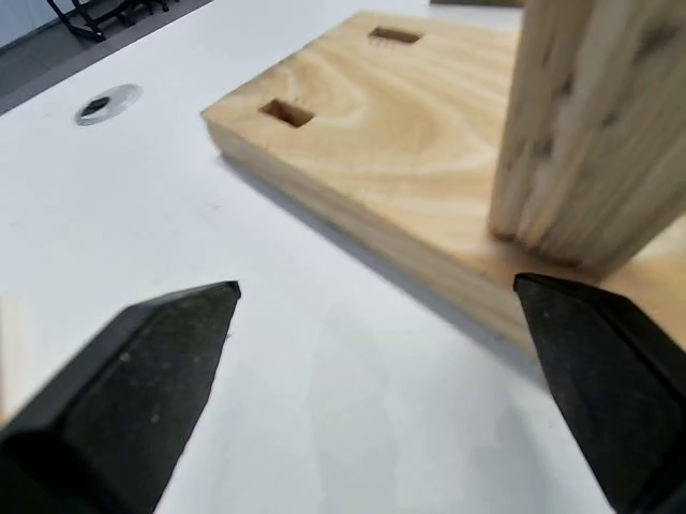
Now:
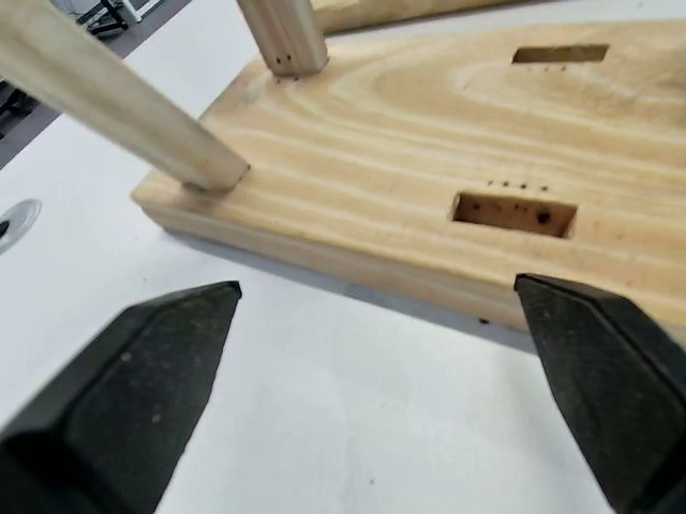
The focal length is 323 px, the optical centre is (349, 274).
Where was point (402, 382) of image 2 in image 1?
[422, 345]
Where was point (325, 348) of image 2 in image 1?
[356, 294]
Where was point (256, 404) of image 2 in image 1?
[279, 324]
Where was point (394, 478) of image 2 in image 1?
[391, 424]
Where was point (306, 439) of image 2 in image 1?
[316, 367]
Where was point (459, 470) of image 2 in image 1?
[456, 436]
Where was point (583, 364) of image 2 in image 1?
on the gripper
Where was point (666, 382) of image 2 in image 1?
on the gripper
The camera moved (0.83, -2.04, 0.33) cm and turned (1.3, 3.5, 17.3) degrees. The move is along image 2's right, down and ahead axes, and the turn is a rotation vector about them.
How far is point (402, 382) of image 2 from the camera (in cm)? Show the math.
In image 1: (422, 345)
Lens distortion: small
Without the rotation = (422, 345) rotated by (-1.3, -3.5, -17.3) degrees = (421, 330)
Disparity in y = 330 - 382 = -52 px
Pixels from centre = 330 - 274 = 56 px
Depth = (focal length × move down - pixels from centre × move ahead) / disparity = (323 × (-2.04) - 56 × 0.33) / (-52) = (-658.92 - 18.48) / (-52) = -677.4 / (-52) = 13.0 cm
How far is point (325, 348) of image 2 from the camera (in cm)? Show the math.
In image 1: (356, 294)
Lens distortion: small
Without the rotation = (356, 294) rotated by (-1.3, -3.5, -17.3) degrees = (343, 301)
Disparity in y = 301 - 348 = -47 px
Pixels from centre = 301 - 274 = 27 px
Depth = (focal length × move down - pixels from centre × move ahead) / disparity = (323 × (-2.04) - 27 × 0.33) / (-47) = (-658.92 - 8.91) / (-47) = -667.83 / (-47) = 14.2 cm
